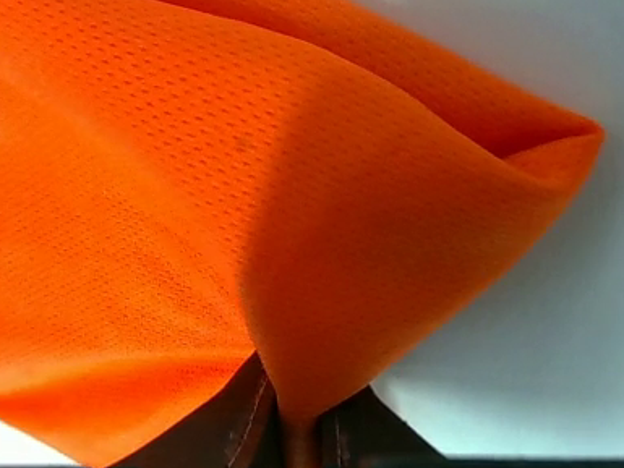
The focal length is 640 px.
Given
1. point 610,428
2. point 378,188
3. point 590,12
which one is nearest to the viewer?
point 590,12

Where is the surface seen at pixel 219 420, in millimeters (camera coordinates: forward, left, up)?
(95, 14, -28)

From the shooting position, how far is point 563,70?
0.280ft

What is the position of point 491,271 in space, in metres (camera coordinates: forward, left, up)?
(0.104, -0.030, -0.006)

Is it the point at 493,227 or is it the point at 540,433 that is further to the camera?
the point at 540,433

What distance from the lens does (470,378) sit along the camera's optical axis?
0.439ft

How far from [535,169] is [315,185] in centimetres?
3.4

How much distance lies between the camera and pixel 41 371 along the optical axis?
17.0 centimetres

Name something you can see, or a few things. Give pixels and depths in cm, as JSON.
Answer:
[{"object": "orange cloth", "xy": [143, 175], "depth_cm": 11.5}]

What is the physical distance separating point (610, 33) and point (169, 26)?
0.211 ft

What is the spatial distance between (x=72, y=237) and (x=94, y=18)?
5.1cm

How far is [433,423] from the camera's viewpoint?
0.494 ft

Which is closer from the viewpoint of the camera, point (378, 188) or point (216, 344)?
point (378, 188)

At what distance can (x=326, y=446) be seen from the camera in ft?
0.340

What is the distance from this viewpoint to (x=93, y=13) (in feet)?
0.347

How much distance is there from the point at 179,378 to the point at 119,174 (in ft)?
0.192

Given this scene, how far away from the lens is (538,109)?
0.088 meters

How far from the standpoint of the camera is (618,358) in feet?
0.366
